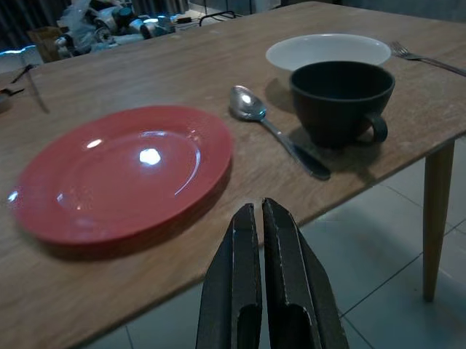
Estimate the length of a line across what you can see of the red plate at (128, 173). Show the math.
True span ≈ 20.3 cm
Edge pixels: (19, 225), (226, 128)
Span in the image = √((226 - 19)² + (225 - 128)²) = 229 px
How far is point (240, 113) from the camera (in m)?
0.36
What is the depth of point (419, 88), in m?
0.38
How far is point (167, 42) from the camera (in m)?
0.67
